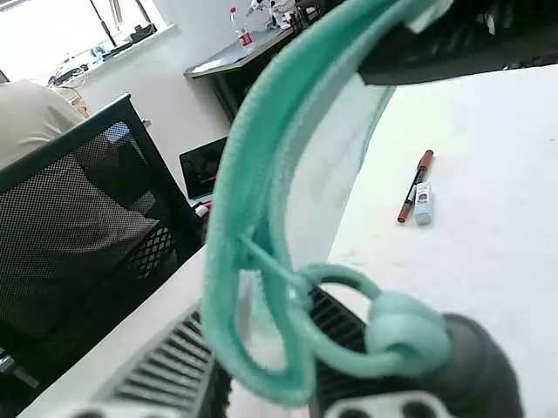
The camera sees the brown pen at (414, 185) at a depth of 51.1 cm.
Of the two, pixel (56, 334) and pixel (357, 332), the one nearest the camera is pixel (357, 332).
Seen from the camera, pixel (15, 373) lies at a depth of 76.2 cm.
The distance separating pixel (187, 56) and the brown pen at (414, 185) is roughly 279.0 cm.
From where the picture was taken, pixel (74, 31) is about 262.9 cm away.
